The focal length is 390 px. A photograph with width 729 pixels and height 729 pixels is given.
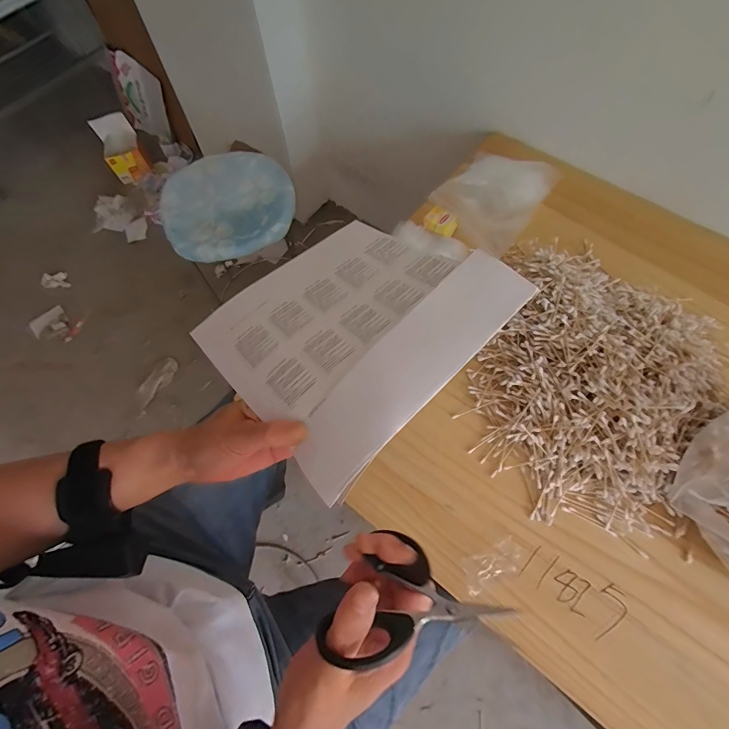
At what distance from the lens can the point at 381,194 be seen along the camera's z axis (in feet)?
4.027

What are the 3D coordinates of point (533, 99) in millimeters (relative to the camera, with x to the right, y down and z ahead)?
(436, -681, 993)

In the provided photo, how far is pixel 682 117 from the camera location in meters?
0.829

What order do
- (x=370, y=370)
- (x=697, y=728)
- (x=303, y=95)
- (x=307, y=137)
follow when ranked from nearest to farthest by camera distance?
(x=370, y=370)
(x=697, y=728)
(x=303, y=95)
(x=307, y=137)

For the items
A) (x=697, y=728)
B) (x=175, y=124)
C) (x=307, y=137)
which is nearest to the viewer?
(x=697, y=728)

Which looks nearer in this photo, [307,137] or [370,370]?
[370,370]

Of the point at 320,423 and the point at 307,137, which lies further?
the point at 307,137

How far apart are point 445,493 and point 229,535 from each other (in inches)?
11.74

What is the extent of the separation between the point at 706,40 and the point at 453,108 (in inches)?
20.16

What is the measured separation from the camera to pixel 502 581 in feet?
1.579

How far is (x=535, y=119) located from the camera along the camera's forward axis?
39.90 inches

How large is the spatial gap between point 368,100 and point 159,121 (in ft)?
2.906

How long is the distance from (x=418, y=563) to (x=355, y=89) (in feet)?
3.498

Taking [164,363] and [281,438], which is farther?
[164,363]

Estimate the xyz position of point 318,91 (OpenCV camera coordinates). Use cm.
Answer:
(-11.1, -66.4, 94.0)

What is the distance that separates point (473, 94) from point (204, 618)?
121.7cm

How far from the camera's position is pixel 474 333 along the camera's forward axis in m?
0.279

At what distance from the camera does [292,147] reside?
1.083m

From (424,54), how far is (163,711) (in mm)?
1207

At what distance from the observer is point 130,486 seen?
1.033 feet

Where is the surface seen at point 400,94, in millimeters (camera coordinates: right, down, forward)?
(92, -685, 980)

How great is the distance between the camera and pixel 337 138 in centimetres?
107.0

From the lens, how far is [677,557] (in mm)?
483
